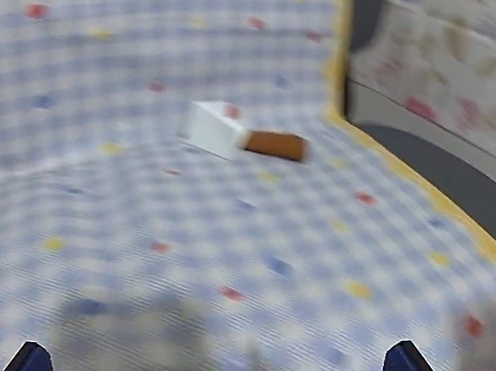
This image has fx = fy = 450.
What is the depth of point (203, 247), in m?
0.333
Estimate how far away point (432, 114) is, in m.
0.708
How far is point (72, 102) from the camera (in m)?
0.449
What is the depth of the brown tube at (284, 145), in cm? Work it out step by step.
Actual size ≈ 6.8 cm
Edge pixels: (246, 138), (307, 150)
Size in pixels = sqrt((307 - 246)^2 + (150 - 138)^2) = 62 px
Distance = focal length * actual size / size in pixels = 450 * 6.8 / 62 = 49.4 cm
